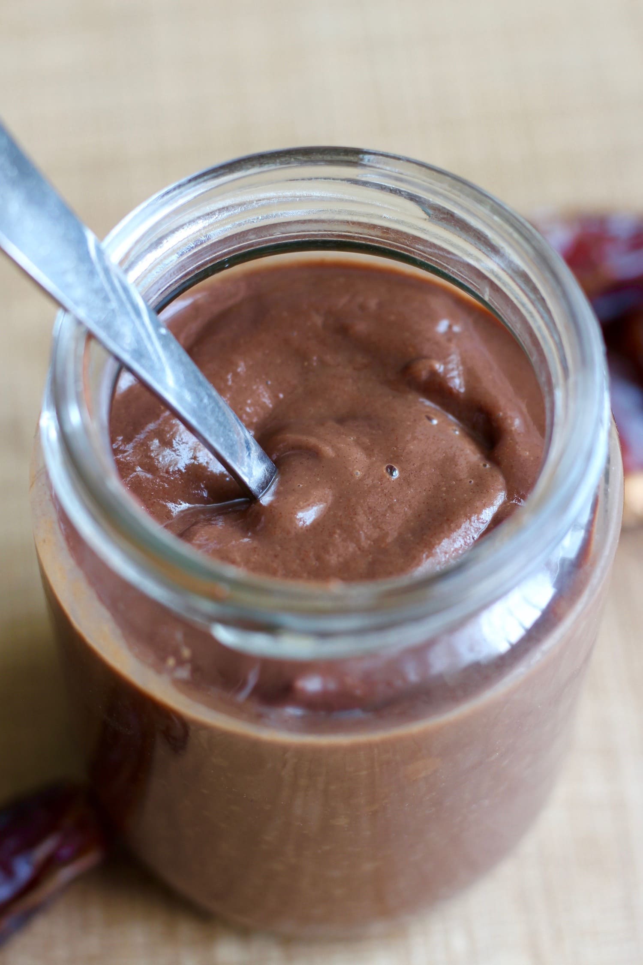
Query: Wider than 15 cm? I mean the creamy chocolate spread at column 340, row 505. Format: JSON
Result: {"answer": false}
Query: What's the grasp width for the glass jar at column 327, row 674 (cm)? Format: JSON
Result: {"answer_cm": 6.8}
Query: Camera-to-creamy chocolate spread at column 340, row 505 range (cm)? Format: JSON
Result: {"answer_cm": 20.4}
